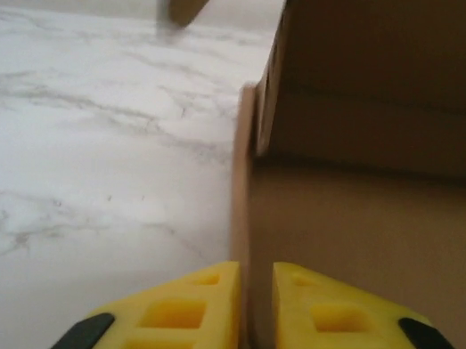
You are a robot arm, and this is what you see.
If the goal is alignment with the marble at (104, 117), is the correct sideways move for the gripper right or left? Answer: Left
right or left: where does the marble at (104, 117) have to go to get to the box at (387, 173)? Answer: Right
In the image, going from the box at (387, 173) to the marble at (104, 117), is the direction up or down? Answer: Up
